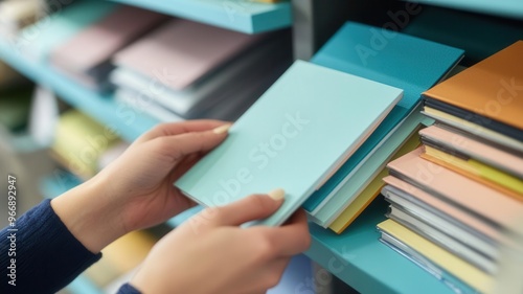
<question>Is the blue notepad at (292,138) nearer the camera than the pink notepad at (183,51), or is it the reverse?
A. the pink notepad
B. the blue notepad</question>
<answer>B.</answer>
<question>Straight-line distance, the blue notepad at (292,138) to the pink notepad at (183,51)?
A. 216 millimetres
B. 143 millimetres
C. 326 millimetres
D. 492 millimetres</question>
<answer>C.</answer>
